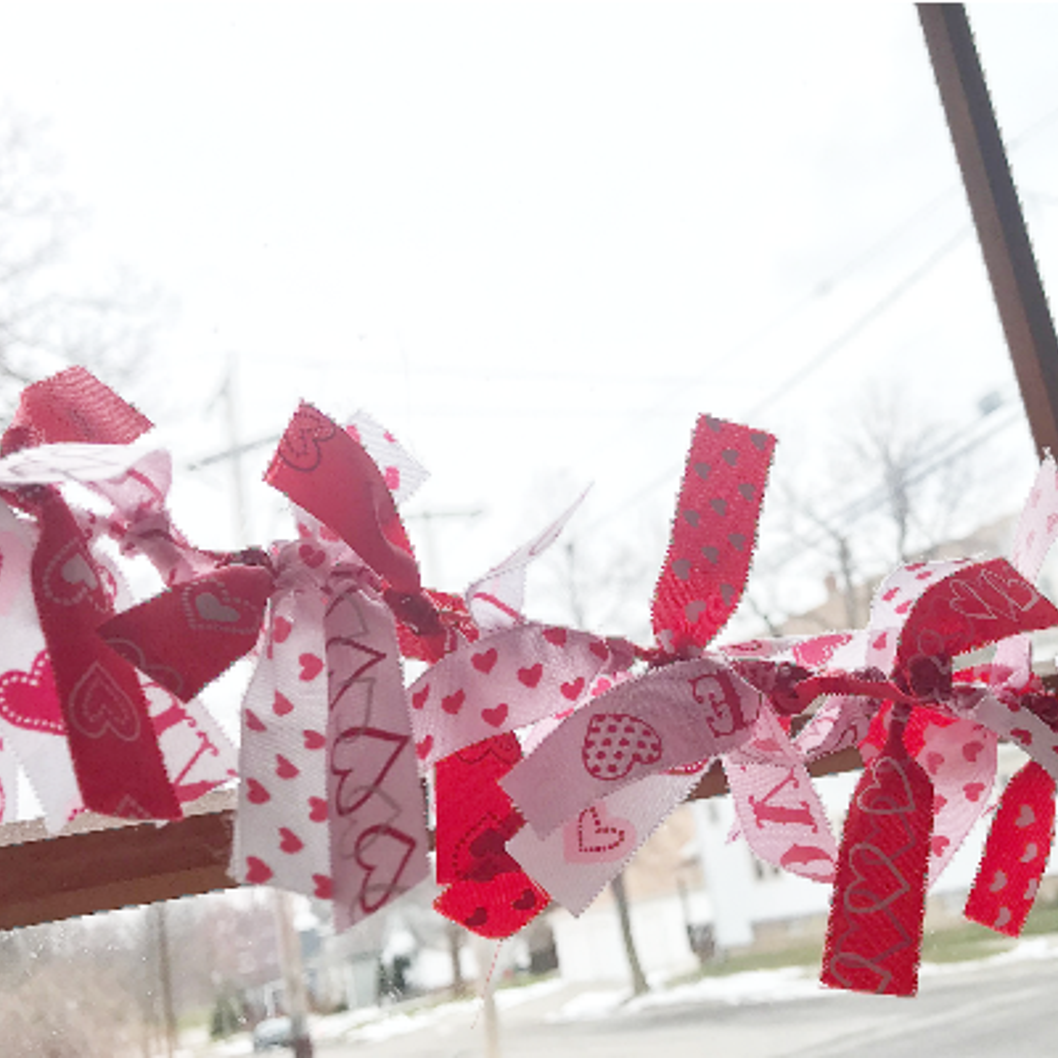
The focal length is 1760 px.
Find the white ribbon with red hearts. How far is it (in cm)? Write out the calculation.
Pixel: (371, 760)
Edge pixels: (361, 585), (379, 908)
Apparent size = √((379 - 361)² + (908 - 585)²) = 324 px
Real size ≈ 7.5 cm
Distance from the camera = focal length · real size / apparent size = 1760 · 7.5 / 324 = 40.7 cm
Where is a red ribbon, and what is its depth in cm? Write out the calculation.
Pixel: (882, 874)
Edge pixels: (866, 990), (903, 710)
Apparent size = √((903 - 866)² + (990 - 710)²) = 282 px
Real size ≈ 7.5 cm
Distance from the camera = focal length · real size / apparent size = 1760 · 7.5 / 282 = 46.8 cm
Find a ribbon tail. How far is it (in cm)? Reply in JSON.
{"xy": [11, 646], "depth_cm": 41.5}
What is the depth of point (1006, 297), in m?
0.677
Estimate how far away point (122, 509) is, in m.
0.438
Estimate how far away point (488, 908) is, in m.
0.465
